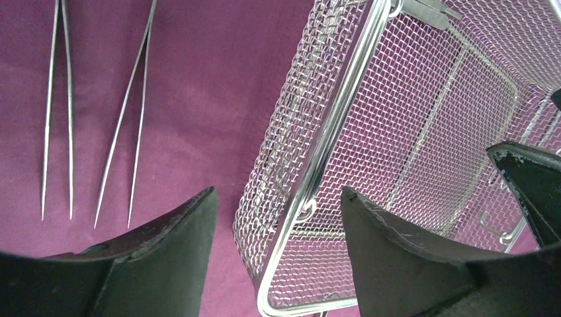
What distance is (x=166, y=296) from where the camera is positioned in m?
0.081

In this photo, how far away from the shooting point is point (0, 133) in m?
0.131

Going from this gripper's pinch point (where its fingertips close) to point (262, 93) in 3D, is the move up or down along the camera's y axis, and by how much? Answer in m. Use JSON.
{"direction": "up", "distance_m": 0.061}

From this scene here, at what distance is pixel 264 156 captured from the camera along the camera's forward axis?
18.8 centimetres

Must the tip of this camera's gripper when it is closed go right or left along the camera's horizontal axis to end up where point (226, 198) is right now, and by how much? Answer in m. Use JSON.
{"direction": "left", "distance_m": 0.038}

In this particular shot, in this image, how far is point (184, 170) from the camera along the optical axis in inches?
7.09

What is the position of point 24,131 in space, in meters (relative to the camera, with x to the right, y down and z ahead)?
(-0.123, -0.014, 0.134)

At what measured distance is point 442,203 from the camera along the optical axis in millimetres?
357

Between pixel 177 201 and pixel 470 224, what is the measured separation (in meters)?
0.396

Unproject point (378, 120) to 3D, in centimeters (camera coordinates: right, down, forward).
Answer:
(8.3, -3.4, 24.5)

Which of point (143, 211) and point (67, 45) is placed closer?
point (67, 45)

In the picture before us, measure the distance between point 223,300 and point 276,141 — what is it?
152 millimetres

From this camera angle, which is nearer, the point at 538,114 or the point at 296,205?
the point at 296,205

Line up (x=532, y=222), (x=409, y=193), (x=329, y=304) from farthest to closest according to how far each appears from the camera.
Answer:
(x=409, y=193)
(x=329, y=304)
(x=532, y=222)

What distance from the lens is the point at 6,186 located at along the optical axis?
0.139m

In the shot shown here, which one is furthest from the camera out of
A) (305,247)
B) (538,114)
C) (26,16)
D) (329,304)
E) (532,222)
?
(538,114)

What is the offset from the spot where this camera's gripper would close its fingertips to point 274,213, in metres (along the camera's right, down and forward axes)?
(-0.002, 0.012, 0.007)

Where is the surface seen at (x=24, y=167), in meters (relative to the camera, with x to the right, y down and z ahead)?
(-0.127, 0.004, 0.139)

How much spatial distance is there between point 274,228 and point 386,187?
0.568 feet

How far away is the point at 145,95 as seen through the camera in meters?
0.154

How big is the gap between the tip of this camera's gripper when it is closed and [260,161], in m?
0.045

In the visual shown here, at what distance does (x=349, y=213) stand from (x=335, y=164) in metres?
0.116

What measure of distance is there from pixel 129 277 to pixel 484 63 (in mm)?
354

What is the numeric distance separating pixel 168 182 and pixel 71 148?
5.4cm

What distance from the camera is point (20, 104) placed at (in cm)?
13.0

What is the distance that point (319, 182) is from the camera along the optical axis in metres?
0.145
